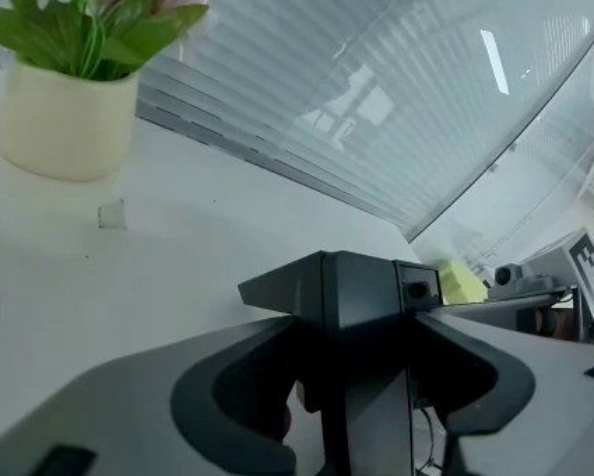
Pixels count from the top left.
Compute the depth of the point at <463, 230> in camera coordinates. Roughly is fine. Around 672 mm.
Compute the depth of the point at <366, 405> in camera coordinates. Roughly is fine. Around 87 mm.
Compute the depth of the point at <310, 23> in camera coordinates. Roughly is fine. Around 194 mm.
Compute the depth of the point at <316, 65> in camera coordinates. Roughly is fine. Around 240 mm.
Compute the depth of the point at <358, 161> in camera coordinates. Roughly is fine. Around 384 mm.
